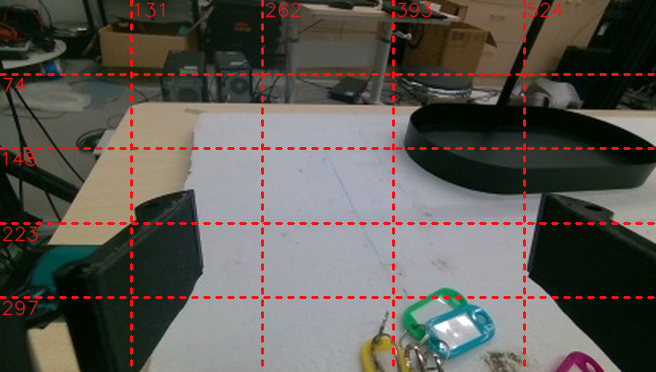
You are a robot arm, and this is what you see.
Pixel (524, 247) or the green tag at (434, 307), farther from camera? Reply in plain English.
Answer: Pixel (524, 247), it's more distant.
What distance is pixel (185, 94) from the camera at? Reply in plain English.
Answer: Its depth is about 141.7cm.
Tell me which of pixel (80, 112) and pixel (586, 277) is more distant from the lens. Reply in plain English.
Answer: My answer is pixel (80, 112).
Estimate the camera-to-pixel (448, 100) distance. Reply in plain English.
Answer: Close to 135.7cm.
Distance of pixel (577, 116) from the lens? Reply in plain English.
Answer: Approximately 46.2cm.
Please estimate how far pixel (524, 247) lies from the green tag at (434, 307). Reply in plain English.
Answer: That's roughly 11.1cm.
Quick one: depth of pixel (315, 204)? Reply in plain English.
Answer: Pixel (315, 204) sits about 28.2cm away.
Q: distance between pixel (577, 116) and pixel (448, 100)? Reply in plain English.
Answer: Around 93.7cm, point to point.
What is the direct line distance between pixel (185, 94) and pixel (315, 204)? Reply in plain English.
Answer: Just about 133.2cm.
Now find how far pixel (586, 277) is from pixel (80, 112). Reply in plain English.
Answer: Around 224.7cm, point to point.
